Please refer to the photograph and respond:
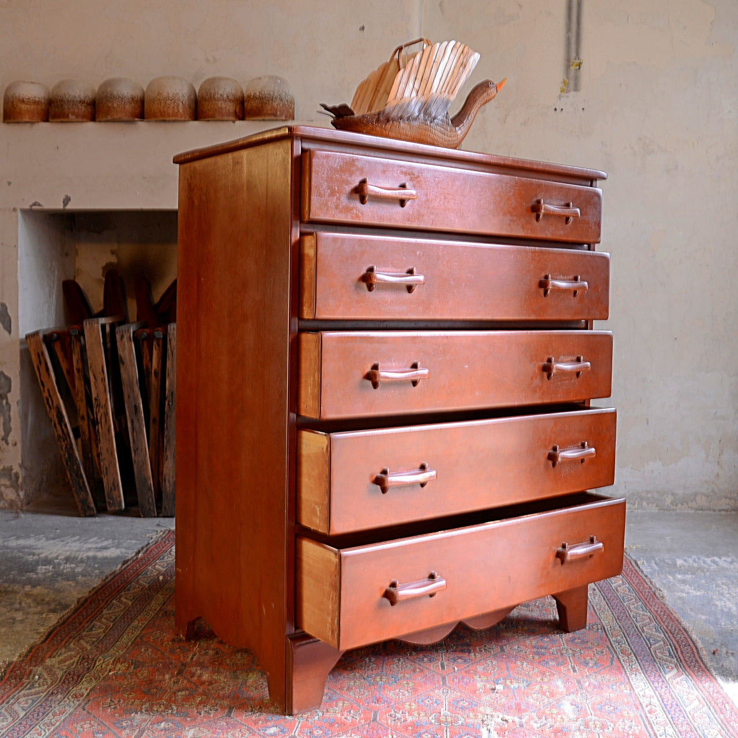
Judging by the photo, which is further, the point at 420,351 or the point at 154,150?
the point at 154,150

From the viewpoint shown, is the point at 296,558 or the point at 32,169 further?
the point at 32,169

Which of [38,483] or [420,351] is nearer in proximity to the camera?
[420,351]

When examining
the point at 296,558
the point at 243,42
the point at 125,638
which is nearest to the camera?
the point at 296,558

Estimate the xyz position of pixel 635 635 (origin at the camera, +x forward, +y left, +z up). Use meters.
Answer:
(1.92, -0.67, -0.67)

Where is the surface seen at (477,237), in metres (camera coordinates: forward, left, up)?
(1.71, -0.24, 0.30)

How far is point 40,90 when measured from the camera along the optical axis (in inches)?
111

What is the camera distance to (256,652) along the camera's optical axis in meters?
1.60

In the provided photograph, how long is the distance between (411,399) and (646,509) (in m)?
1.97

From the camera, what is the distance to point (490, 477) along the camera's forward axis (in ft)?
5.50

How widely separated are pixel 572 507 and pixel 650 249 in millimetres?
1618

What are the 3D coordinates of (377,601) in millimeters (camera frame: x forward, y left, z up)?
(1500, -18, -458)

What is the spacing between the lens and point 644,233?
3053 millimetres

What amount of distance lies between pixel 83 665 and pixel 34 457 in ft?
5.29

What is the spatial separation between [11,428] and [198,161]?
1.75 m

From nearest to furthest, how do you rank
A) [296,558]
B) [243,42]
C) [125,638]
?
[296,558] < [125,638] < [243,42]

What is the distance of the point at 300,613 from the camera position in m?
1.52

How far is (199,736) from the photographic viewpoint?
1430 millimetres

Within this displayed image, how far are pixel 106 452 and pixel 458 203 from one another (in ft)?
6.18

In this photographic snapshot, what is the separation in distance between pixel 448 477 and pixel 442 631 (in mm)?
352

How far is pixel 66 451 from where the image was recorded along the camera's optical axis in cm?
291

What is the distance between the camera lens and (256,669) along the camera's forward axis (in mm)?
1705

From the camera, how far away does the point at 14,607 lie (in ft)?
6.58
